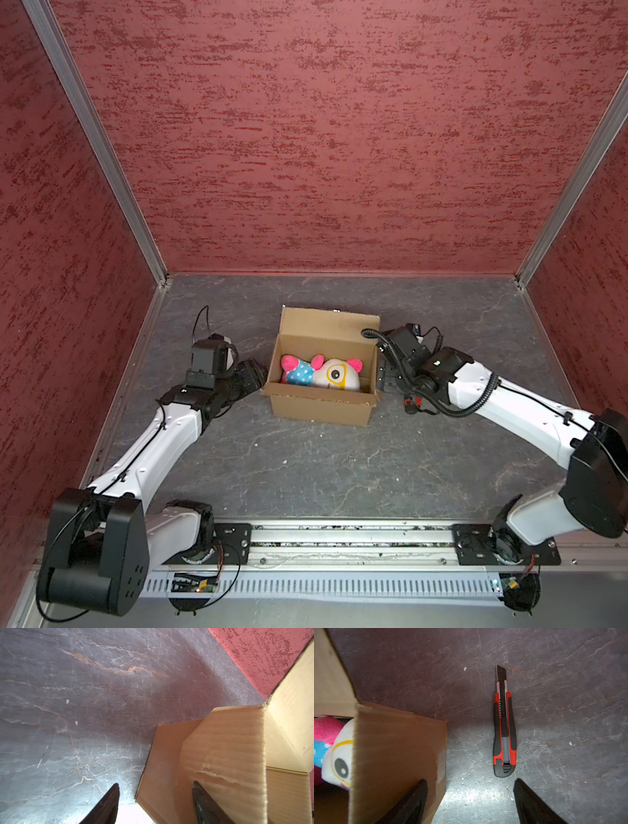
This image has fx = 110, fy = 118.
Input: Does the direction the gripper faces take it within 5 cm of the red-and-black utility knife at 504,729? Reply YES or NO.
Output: NO.
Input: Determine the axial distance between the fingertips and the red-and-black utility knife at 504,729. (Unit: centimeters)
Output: 10.5
